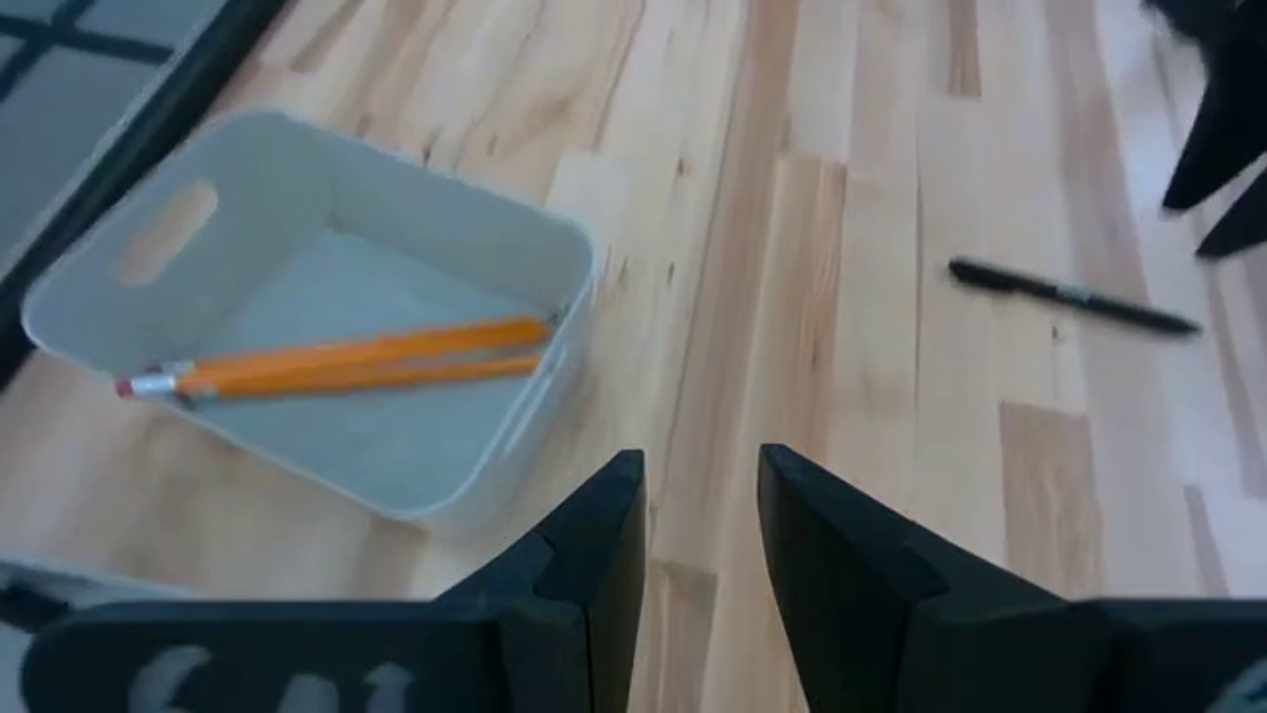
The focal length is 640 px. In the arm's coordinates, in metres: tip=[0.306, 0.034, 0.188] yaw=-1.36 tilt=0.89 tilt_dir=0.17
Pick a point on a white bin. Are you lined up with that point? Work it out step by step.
White bin: at (349, 246)
Going straight down, the gripper lands at: (644, 636)
Offset right in the picture: about -0.164 m
Offset up in the picture: about 0.197 m
Picture right, in the arm's axes = (cos(yaw), sin(yaw)) = (cos(-1.36), sin(-1.36)) = (0.209, -0.978)
Picture up, in the arm's axes = (-sin(yaw), cos(yaw)) = (0.978, 0.209)
Move = offset right * picture right + offset up * picture up = -0.164 * (0.209, -0.978) + 0.197 * (0.978, 0.209) = (0.158, 0.202) m
New position = tip + move = (0.306, 0.034) + (0.158, 0.202) = (0.464, 0.236) m
Distance to move = sqrt(0.158^2 + 0.202^2) = 0.256 m
Lined up (within 0.02 m)? 0.256 >= 0.02, so no
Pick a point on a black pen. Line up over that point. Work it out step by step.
Black pen: at (974, 274)
Going straight down, the gripper lands at: (644, 636)
Offset right in the picture: about 0.188 m
Offset up in the picture: about 0.189 m
Picture right, in the arm's axes = (cos(yaw), sin(yaw)) = (cos(-1.36), sin(-1.36)) = (0.209, -0.978)
Picture up, in the arm's axes = (-sin(yaw), cos(yaw)) = (0.978, 0.209)
Move = offset right * picture right + offset up * picture up = 0.188 * (0.209, -0.978) + 0.189 * (0.978, 0.209) = (0.224, -0.144) m
New position = tip + move = (0.306, 0.034) + (0.224, -0.144) = (0.530, -0.110) m
Distance to move = sqrt(0.224^2 + (-0.144)^2) = 0.266 m
Lined up to begin with (within 0.02 m)? 0.266 >= 0.02, so no
